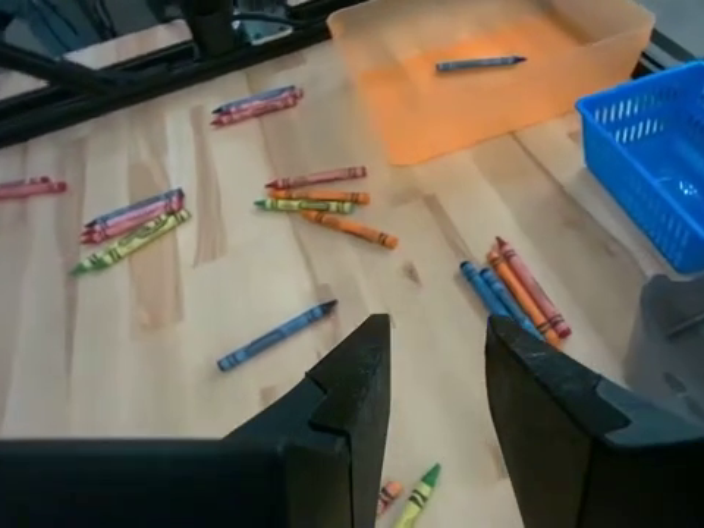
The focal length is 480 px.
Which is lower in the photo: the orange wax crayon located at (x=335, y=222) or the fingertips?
the fingertips
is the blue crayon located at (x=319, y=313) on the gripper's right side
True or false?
false
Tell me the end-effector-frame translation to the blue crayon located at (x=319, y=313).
left 71 millimeters, down 99 millimeters, forward 209 millimeters
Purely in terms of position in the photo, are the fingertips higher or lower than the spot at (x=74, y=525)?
higher
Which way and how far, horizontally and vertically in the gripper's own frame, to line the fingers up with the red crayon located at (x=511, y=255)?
right 67 millimeters, down 62 millimeters
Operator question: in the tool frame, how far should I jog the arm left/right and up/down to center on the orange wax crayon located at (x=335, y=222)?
left 66 millimeters, down 51 millimeters
